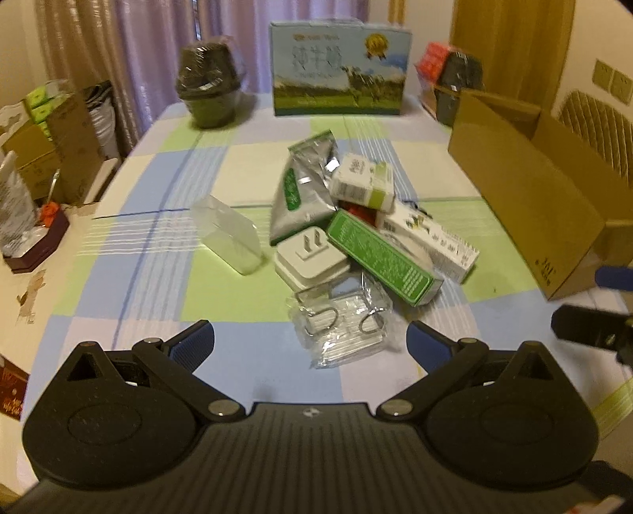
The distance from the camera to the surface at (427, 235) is 313 mm.
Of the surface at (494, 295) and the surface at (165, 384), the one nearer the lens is the surface at (165, 384).
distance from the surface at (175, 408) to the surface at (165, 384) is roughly 15 mm
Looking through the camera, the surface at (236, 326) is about 266 mm away.
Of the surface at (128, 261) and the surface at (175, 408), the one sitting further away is the surface at (128, 261).
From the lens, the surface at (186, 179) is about 426 mm away.
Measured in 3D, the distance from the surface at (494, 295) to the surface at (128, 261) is 438 mm.
